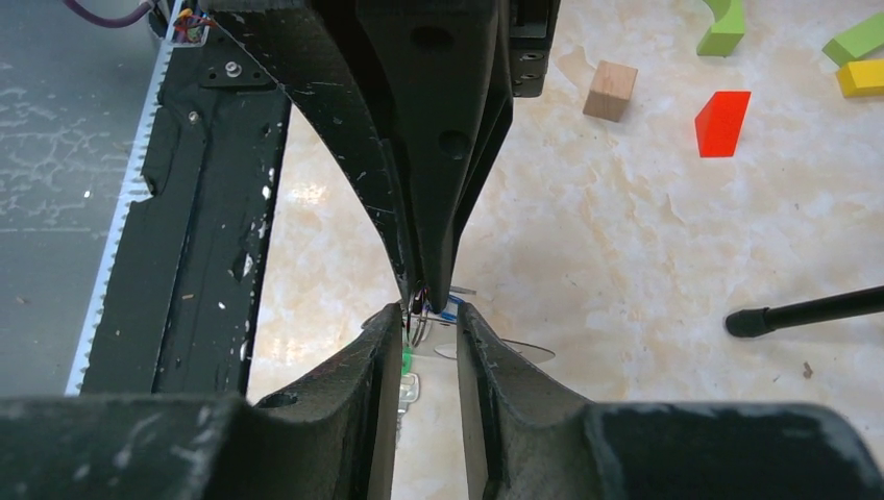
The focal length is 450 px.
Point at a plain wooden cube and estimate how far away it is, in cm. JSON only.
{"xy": [612, 85], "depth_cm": 33.9}
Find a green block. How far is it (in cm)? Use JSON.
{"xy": [857, 42], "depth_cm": 35.5}
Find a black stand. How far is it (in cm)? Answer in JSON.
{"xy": [750, 323], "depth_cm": 28.9}
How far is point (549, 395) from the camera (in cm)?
7.7
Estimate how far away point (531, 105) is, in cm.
37.3
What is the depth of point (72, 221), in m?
0.363
